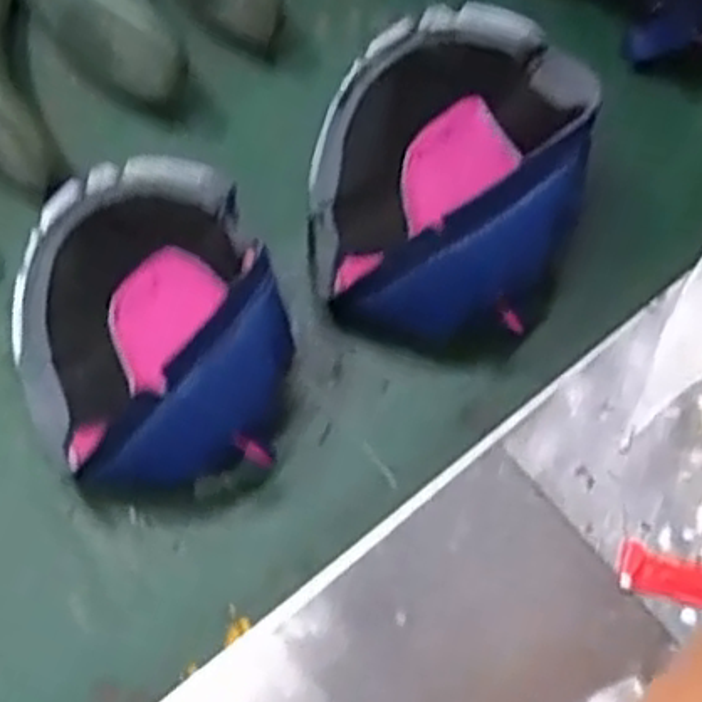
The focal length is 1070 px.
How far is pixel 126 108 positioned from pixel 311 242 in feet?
0.512

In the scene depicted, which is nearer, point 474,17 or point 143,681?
point 143,681

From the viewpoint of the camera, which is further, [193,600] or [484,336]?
[484,336]

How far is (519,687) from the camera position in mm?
588

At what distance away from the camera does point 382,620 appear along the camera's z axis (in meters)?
0.594

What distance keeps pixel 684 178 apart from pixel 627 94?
0.081 m

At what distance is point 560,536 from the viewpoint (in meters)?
0.616

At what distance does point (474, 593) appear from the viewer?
60.4cm

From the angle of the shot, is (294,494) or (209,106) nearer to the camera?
(294,494)

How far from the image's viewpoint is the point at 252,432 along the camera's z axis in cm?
58.7

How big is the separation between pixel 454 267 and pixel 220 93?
0.223 m

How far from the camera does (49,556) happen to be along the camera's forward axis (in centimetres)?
60.2

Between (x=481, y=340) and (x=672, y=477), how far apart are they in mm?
140

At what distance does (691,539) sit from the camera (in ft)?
2.032

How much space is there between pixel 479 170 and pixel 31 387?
29.7cm

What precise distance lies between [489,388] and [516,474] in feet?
0.228

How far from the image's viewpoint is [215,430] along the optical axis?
1.885 feet

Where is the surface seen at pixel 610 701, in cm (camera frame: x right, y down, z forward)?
(14.2, 19.2, 58.5)

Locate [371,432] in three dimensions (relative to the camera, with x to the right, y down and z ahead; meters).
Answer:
(0.012, 0.050, 0.646)

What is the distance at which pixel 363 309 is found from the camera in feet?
2.185

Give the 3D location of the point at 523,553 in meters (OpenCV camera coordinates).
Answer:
(0.098, 0.116, 0.612)
